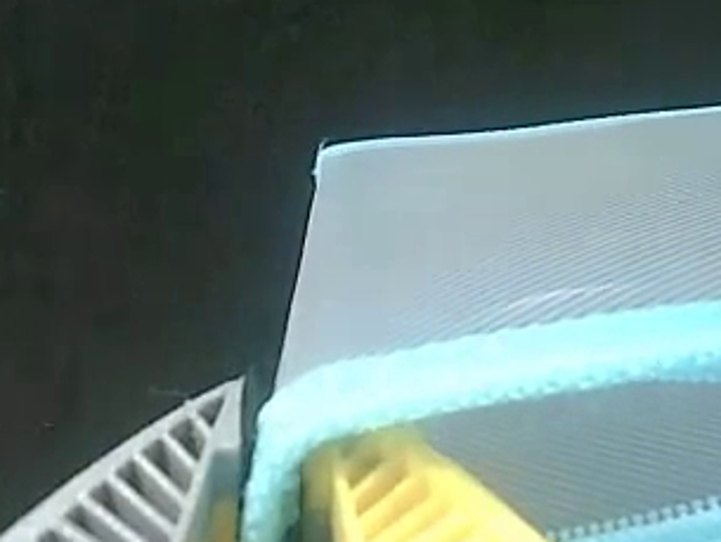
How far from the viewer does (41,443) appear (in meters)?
0.285

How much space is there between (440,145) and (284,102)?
1.83 inches

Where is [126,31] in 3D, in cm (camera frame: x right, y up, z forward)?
(-6.8, 6.9, 31.2)

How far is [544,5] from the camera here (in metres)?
0.310

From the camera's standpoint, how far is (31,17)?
1.030ft

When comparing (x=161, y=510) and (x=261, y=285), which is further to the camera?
(x=261, y=285)

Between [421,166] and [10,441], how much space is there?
5.15 inches

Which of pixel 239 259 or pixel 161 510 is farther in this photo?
pixel 239 259

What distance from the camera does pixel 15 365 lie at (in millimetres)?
290

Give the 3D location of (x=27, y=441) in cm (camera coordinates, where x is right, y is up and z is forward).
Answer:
(-8.8, -4.5, 28.5)

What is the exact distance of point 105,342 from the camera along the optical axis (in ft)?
0.956

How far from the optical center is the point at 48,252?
0.297 metres

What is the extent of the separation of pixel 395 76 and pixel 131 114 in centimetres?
7.6

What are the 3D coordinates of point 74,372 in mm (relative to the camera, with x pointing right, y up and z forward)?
(-77, -27, 290)

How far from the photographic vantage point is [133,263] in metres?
0.296

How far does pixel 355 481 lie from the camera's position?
116mm

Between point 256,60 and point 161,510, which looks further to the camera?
point 256,60

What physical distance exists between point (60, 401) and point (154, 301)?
3.6 cm

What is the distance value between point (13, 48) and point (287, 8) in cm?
8.0

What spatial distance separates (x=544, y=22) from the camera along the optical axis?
0.309m

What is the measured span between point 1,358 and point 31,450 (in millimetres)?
26
